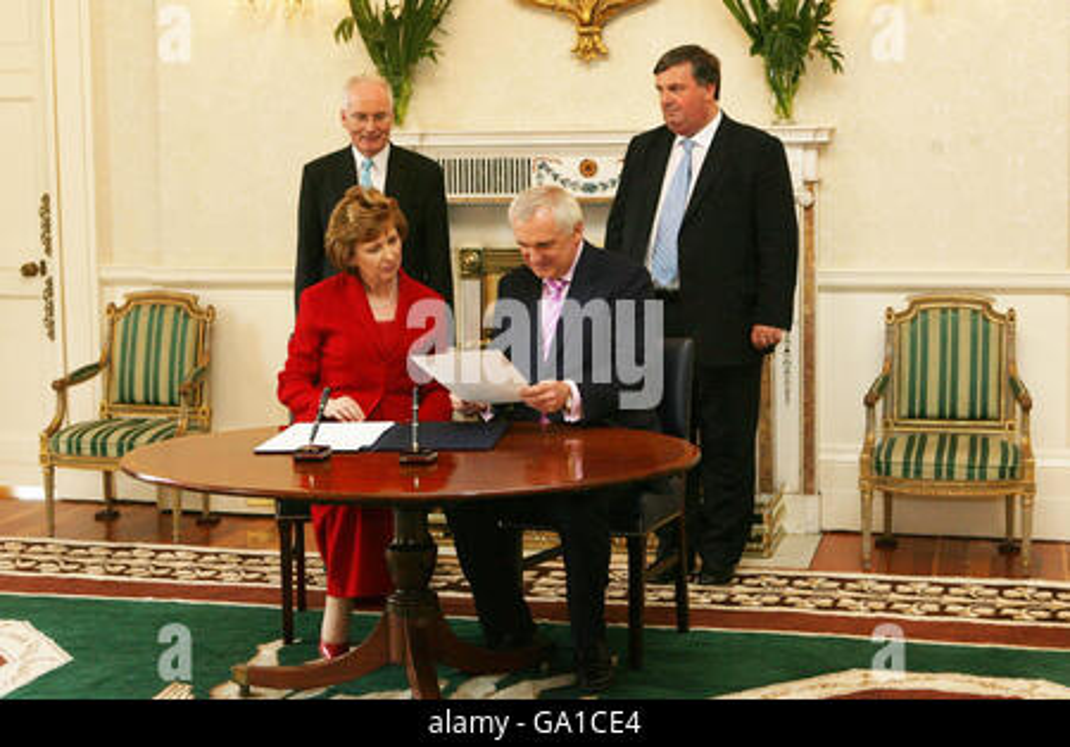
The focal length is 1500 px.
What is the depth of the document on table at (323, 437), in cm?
387.5
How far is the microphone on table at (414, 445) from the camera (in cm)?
358.0
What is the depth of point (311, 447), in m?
3.633
